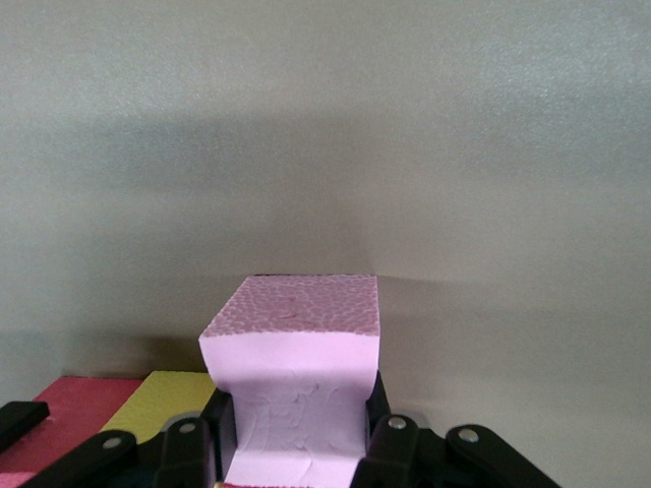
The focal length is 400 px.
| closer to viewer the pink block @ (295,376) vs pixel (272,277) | The pink block @ (295,376). |
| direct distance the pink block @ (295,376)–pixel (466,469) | 5.6 centimeters. |
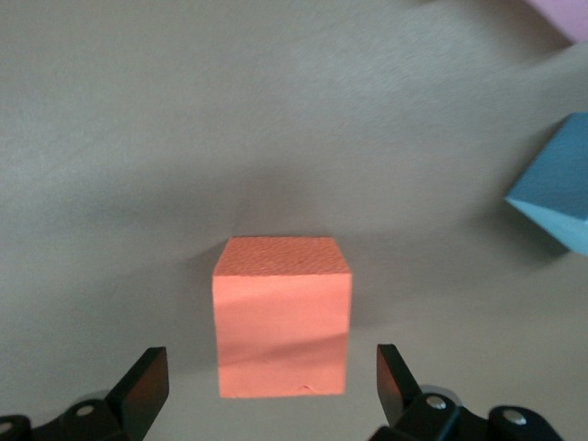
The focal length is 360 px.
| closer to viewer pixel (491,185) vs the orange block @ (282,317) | The orange block @ (282,317). |
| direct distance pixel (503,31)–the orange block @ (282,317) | 18.7 centimeters. |
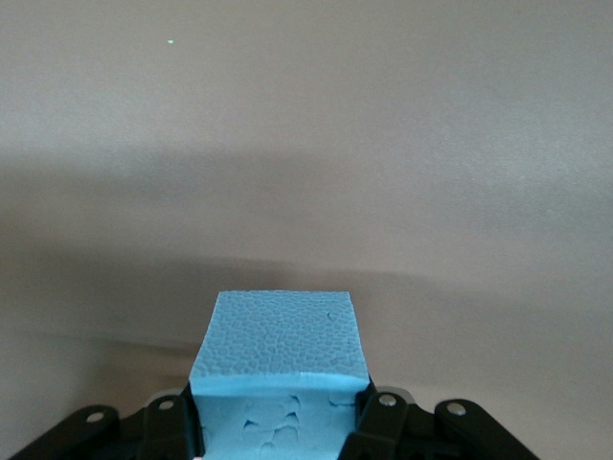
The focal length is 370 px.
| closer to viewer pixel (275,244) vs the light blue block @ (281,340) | The light blue block @ (281,340). |
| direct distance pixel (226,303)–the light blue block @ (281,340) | 3.6 centimeters. |
